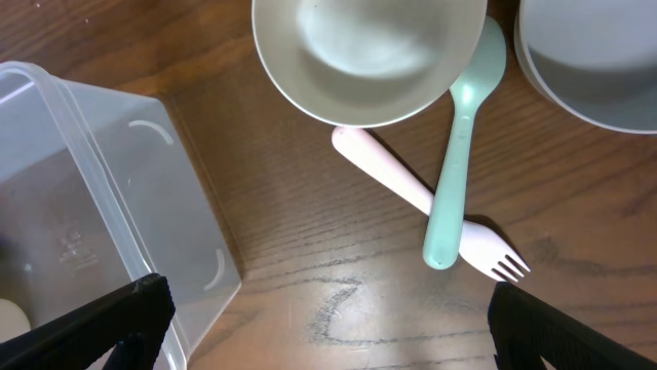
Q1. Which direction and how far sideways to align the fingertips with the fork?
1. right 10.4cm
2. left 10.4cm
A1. 1

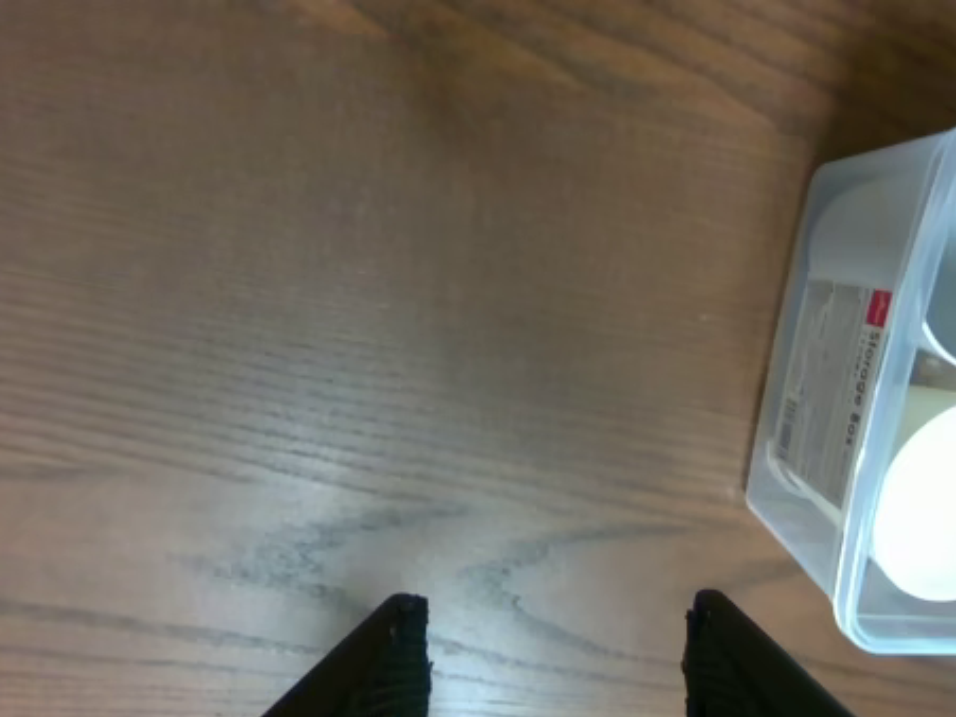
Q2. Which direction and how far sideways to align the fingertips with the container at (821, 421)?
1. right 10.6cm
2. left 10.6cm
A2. 1

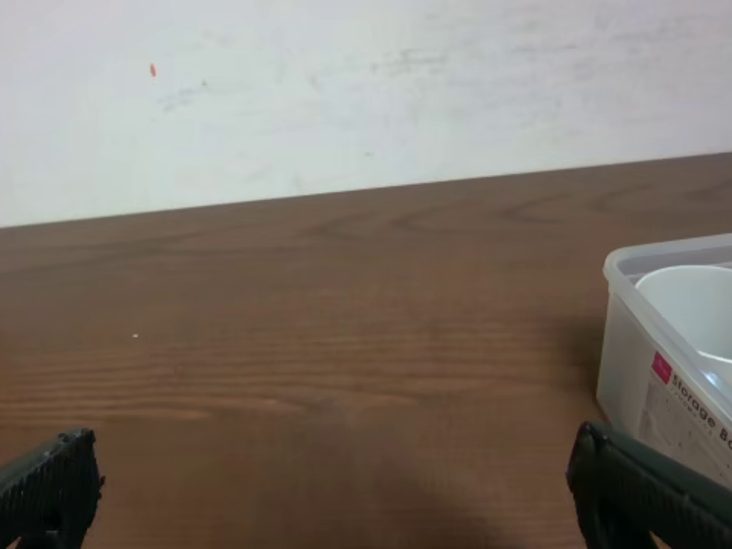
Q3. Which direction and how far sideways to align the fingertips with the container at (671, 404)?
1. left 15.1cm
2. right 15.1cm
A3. 2

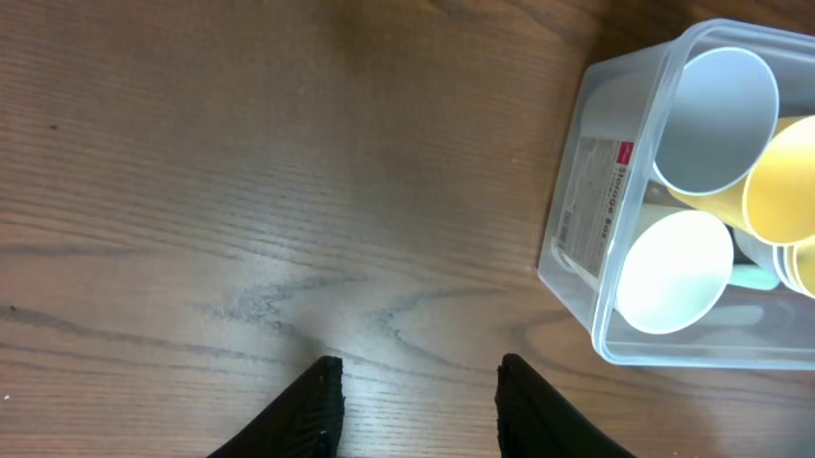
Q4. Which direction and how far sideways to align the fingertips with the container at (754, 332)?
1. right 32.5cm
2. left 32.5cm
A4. 1

